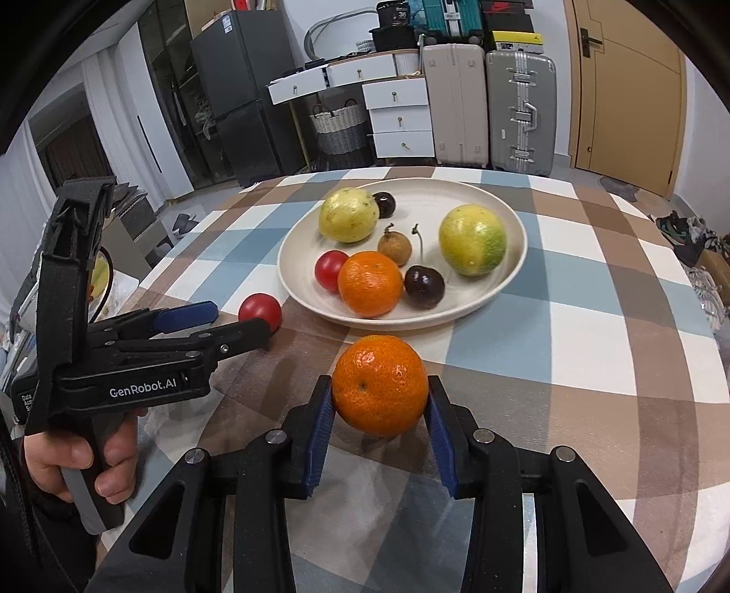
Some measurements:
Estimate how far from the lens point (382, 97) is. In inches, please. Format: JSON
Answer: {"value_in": 45.0}
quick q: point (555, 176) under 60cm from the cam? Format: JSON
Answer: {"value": false}
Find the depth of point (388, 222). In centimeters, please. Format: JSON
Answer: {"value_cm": 25.8}
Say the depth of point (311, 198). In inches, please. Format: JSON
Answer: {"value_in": 13.6}
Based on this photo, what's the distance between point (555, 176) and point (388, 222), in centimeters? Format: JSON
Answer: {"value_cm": 165.3}
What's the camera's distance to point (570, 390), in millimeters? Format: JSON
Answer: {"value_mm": 127}
